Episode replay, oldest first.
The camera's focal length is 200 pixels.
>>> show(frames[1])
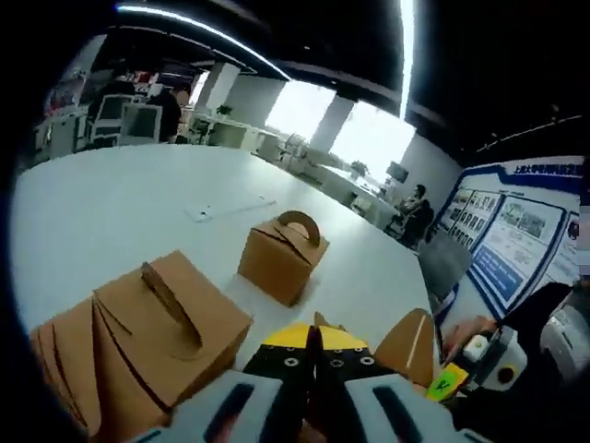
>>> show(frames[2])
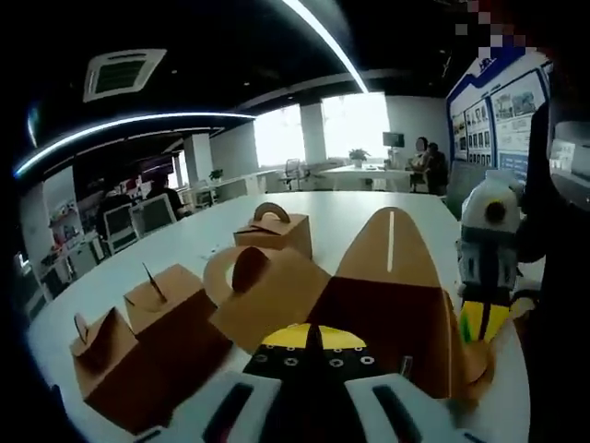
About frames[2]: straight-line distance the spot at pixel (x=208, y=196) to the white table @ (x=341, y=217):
3922 millimetres
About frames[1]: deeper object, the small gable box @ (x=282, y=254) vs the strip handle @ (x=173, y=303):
the small gable box
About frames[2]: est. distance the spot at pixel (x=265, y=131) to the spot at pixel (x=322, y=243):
5121 millimetres
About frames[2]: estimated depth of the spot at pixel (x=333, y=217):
587 millimetres
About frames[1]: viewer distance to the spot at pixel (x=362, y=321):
316 millimetres
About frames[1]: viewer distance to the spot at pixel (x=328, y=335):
95 millimetres
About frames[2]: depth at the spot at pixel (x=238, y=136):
4763 millimetres
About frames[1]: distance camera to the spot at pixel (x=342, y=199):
2737 millimetres
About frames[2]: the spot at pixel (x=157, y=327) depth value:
113 millimetres
